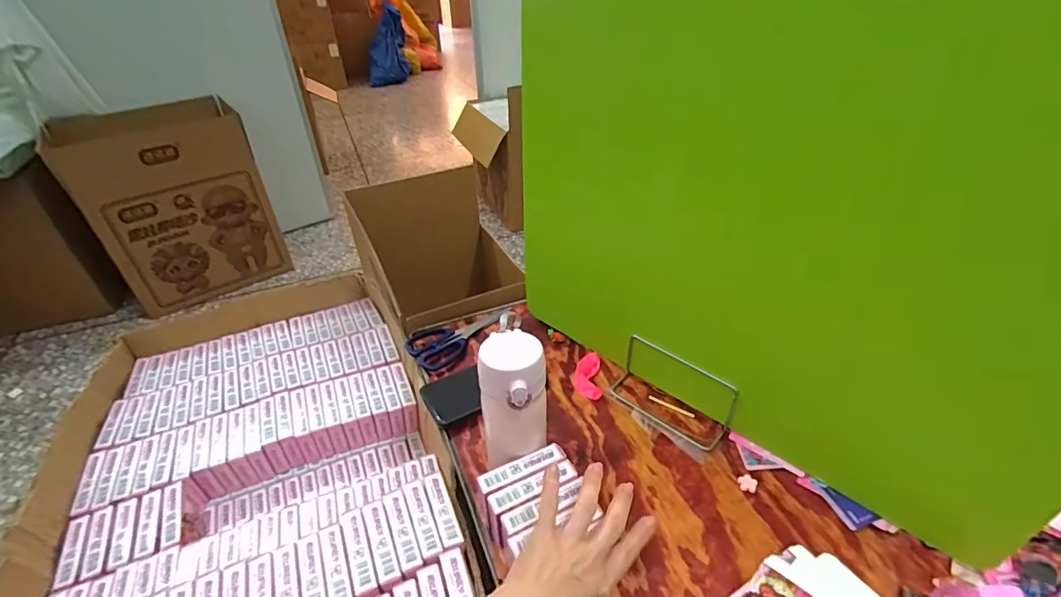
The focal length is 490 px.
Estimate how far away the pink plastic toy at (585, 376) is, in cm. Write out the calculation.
Edges: (589, 351), (592, 400)
Real size ≈ 7.0 cm
Size in the image = √((592 - 589)² + (400 - 351)²) = 49 px
Depth = focal length · real size / size in the image = 490 · 7.0 / 49 = 70.0 cm
